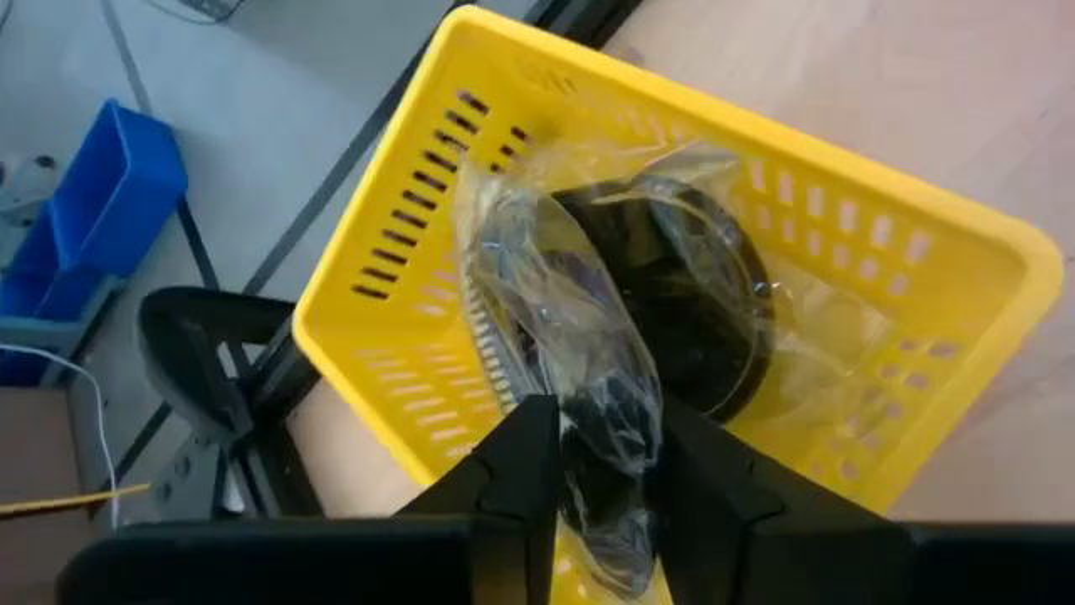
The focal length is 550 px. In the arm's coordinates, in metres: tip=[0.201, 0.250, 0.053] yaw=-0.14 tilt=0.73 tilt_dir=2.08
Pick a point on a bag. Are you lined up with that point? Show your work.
Bag: pixel (620, 395)
Spot straight below the gripper: (674, 409)
Gap right in the image: about 0.012 m (measured in the arm's xy plane; from this camera angle, the point appears left of the landing spot)
Gap up in the image: about 0.001 m
Image right, in the arm's axes = (cos(yaw), sin(yaw)) = (cos(-0.14), sin(-0.14)) = (0.990, -0.140)
Image up, in the arm's axes = (-sin(yaw), cos(yaw)) = (0.140, 0.990)
Move = gap right * image right + gap up * image up = 0.012 * (0.990, -0.140) + 0.001 * (0.140, 0.990) = (0.012, -0.001) m
New position = tip + move = (0.201, 0.250) + (0.012, -0.001) = (0.213, 0.249) m
Length of the move = sqrt(0.012^2 + (-0.001)^2) = 0.012 m
Lined up (within 0.02 m)? 0.012 < 0.02, so yes
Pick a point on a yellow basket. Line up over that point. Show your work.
Yellow basket: pixel (941, 252)
Spot straight below the gripper: (674, 409)
Gap right in the image: about 0.063 m
Gap up in the image: about 0.026 m
Image right, in the arm's axes = (cos(yaw), sin(yaw)) = (cos(-0.14), sin(-0.14)) = (0.990, -0.140)
Image up, in the arm's axes = (-sin(yaw), cos(yaw)) = (0.140, 0.990)
Move = gap right * image right + gap up * image up = 0.063 * (0.990, -0.140) + 0.026 * (0.140, 0.990) = (0.066, 0.017) m
New position = tip + move = (0.201, 0.250) + (0.066, 0.017) = (0.267, 0.267) m
Length of the move = sqrt(0.066^2 + 0.017^2) = 0.068 m
Lined up before moving (within 0.02 m)? 0.068 >= 0.02, so no
